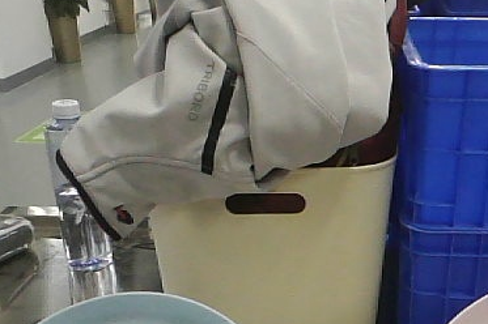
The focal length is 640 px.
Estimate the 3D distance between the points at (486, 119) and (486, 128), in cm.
0.8
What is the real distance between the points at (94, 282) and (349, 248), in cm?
42.8
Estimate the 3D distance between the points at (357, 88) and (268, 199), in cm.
15.2
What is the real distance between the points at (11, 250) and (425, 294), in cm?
59.6
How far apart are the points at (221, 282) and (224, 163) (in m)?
0.186
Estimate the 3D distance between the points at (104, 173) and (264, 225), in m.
0.168
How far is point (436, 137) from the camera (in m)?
0.603
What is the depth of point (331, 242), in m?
0.635
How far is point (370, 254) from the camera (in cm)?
65.2
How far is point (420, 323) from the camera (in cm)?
69.5
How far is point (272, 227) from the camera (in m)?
0.628
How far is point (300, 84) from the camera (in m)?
0.498
